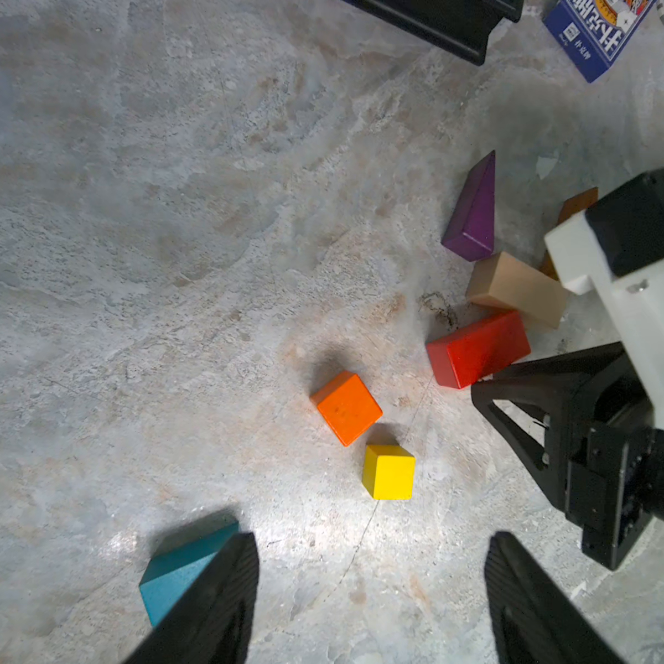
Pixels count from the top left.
**Would the yellow cube seen at [388, 471] remain out ahead of the end effector after it moves 50 mm forward?**
yep

**How much left-right adjustment before the fingers are lined up with the yellow cube seen at [388, 471]? Tell me briefly.**
Probably 12 mm to the right.

